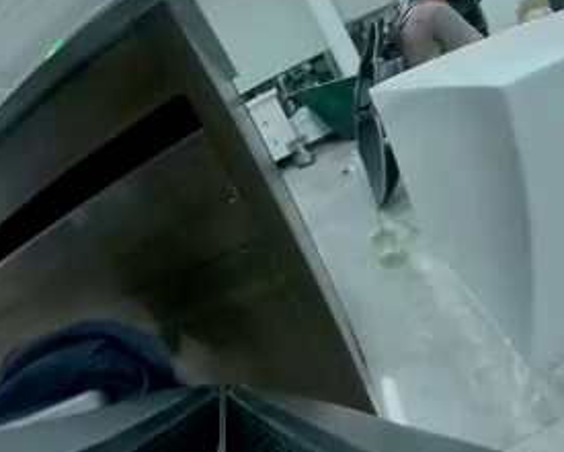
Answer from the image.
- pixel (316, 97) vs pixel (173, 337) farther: Pixel (316, 97).
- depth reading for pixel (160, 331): 220 mm.
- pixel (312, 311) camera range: 214 mm.
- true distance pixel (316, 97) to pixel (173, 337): 3011 mm.
